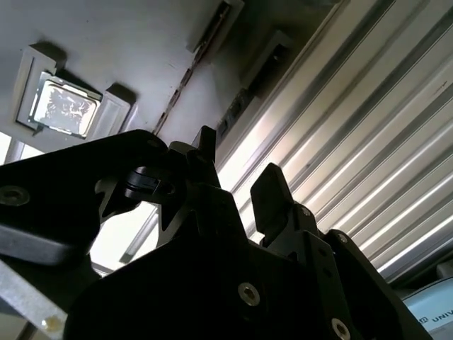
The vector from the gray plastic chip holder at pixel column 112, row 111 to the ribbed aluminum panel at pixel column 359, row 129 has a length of 17.2 cm.
